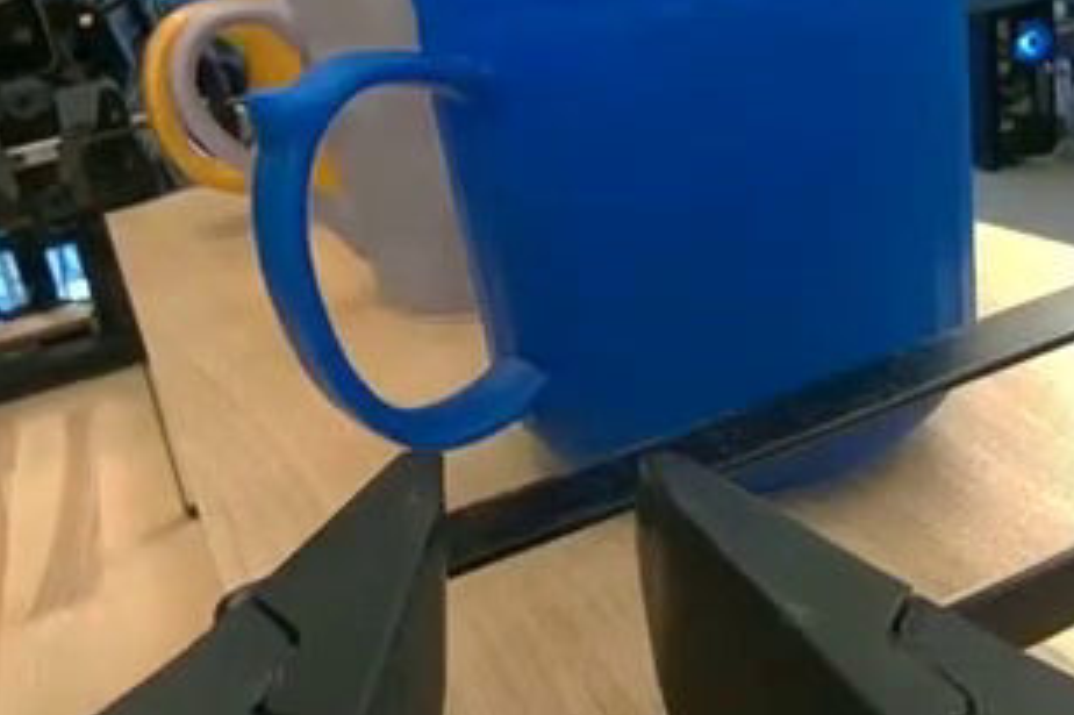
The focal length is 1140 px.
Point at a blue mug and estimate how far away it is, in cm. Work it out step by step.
Location: (688, 61)
Endpoints: (258, 251), (968, 103)
Size in the image = √((968 − 258)² + (251 − 103)²) = 725 px
Physical size ≈ 11.0 cm
Depth = focal length × physical size ÷ size in the image = 1140 × 11.0 ÷ 725 = 17.3 cm
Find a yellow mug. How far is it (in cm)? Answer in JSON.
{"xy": [245, 8], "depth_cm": 36.8}
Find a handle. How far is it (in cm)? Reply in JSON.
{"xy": [294, 113], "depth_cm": 15.1}
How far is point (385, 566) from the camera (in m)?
0.08
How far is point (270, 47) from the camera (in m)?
0.38
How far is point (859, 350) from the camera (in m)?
0.18
